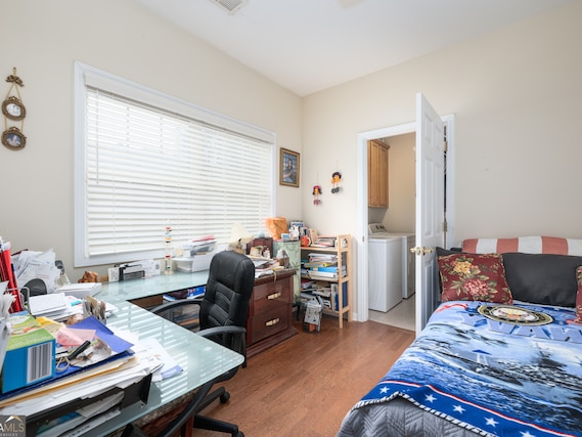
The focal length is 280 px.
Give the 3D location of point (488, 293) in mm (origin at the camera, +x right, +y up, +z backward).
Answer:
(1317, -498, -1869)

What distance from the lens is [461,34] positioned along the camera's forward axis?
2.47 meters

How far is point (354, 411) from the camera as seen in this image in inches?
37.6

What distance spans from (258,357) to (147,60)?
2.53m

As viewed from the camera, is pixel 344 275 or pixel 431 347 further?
pixel 344 275

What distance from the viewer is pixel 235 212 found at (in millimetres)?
2901

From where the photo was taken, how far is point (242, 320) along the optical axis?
1425 mm

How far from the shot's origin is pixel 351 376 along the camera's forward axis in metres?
2.06

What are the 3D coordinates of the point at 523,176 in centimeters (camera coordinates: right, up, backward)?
(191, 35, -231)

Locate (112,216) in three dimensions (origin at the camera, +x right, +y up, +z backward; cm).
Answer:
(-128, 2, -197)

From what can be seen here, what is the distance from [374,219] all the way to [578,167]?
2704mm

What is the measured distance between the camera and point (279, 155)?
3.33m

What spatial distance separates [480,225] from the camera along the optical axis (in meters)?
2.50

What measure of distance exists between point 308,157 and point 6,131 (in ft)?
9.14

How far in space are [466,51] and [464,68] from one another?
143mm

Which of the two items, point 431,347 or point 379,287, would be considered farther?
point 379,287

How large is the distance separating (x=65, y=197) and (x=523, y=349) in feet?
8.55

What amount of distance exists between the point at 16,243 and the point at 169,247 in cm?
89

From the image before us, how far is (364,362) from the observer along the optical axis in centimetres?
226

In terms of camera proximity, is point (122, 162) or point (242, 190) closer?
point (122, 162)

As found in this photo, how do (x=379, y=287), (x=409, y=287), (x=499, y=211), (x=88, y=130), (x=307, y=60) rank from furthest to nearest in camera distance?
1. (x=409, y=287)
2. (x=379, y=287)
3. (x=307, y=60)
4. (x=499, y=211)
5. (x=88, y=130)

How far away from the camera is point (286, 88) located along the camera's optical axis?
135 inches

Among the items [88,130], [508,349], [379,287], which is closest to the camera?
[508,349]
